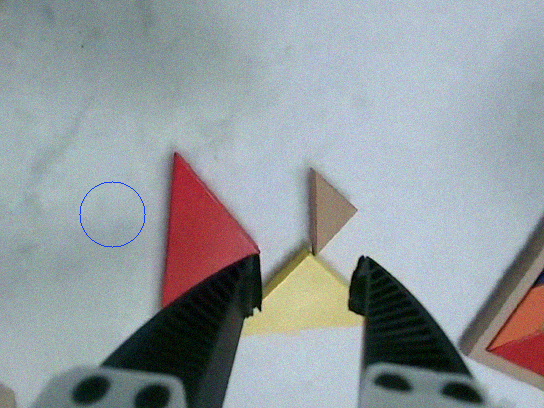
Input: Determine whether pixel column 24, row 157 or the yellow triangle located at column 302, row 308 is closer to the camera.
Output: pixel column 24, row 157
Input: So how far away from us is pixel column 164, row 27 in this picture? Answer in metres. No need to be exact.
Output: 0.17
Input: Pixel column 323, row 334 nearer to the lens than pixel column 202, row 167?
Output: no
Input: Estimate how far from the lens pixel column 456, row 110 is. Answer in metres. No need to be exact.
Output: 0.21
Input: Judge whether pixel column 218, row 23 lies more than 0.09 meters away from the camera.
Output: yes
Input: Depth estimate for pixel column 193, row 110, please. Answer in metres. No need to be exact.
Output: 0.18
